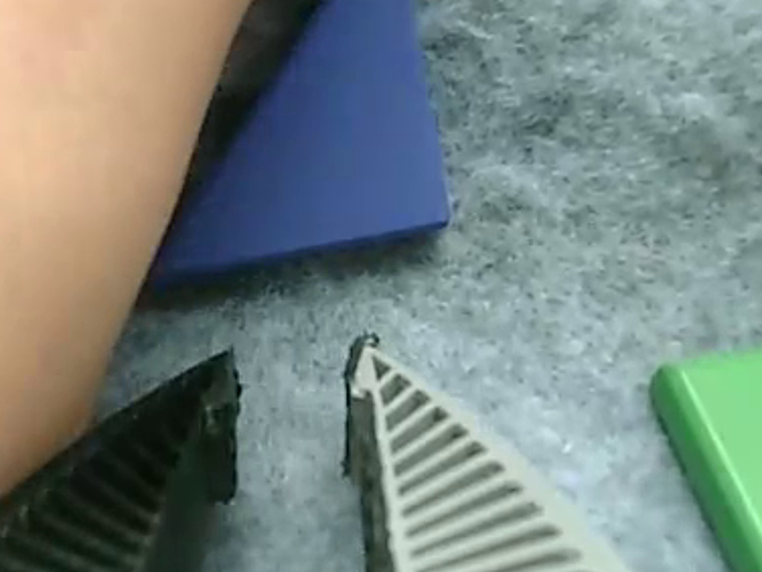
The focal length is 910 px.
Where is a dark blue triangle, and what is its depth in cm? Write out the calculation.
Pixel: (333, 165)
Opposite edges: (262, 95), (447, 219)
Apparent size = √((447 − 262)² + (219 − 95)²) = 223 px
Real size ≈ 3.3 cm
Distance = focal length × real size ÷ apparent size = 910 × 3.3 ÷ 223 = 13.5 cm
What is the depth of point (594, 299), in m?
0.138
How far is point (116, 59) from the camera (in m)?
0.094
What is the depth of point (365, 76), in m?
0.137
